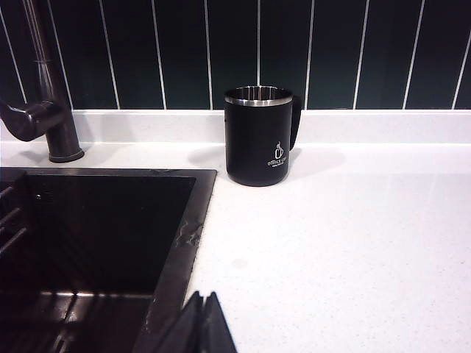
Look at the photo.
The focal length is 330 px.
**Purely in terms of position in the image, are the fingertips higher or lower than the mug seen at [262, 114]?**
lower

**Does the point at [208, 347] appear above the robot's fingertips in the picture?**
no

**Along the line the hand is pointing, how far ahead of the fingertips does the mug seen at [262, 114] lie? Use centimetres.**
29.4

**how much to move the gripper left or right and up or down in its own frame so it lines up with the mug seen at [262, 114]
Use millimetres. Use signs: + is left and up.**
-28, -56

